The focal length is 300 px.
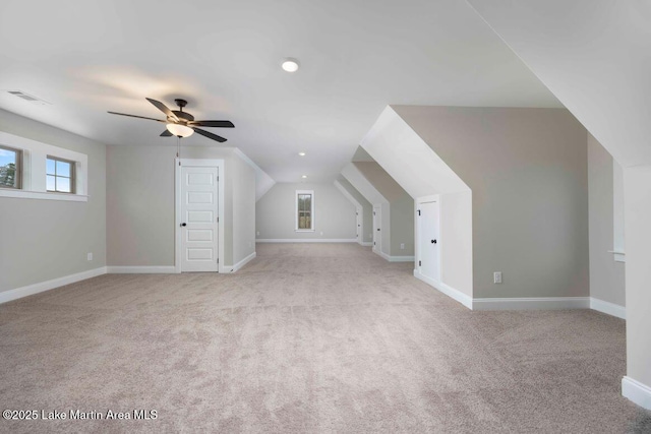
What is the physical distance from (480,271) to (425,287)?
47.4 inches

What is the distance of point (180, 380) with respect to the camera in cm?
194

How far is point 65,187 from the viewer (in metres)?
4.83

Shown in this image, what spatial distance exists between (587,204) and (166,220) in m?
6.43

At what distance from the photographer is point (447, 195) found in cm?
419

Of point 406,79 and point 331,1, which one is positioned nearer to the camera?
point 331,1

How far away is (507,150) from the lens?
3555 mm

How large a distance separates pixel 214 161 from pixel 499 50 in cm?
486

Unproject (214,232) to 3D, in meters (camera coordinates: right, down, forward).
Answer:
(-2.11, 0.29, 5.67)

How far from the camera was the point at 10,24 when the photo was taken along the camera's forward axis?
2.00m

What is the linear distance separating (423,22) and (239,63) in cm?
146

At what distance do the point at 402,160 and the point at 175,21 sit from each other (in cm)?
330

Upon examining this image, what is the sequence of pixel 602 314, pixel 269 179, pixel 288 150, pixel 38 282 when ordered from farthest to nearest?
pixel 269 179 > pixel 288 150 > pixel 38 282 > pixel 602 314

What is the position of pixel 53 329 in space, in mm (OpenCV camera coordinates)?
(-2553, 1059, 2814)

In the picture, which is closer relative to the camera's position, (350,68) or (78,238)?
(350,68)

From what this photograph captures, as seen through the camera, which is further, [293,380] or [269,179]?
[269,179]

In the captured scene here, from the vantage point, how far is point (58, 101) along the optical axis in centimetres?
337

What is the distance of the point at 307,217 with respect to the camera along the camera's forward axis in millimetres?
12500

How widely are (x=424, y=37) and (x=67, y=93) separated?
11.6 ft

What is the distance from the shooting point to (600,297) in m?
3.43

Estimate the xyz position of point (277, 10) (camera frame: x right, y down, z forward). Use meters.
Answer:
(-0.30, -1.27, 1.84)

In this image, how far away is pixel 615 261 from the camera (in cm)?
324

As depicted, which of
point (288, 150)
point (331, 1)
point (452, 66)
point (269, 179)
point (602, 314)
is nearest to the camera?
point (331, 1)
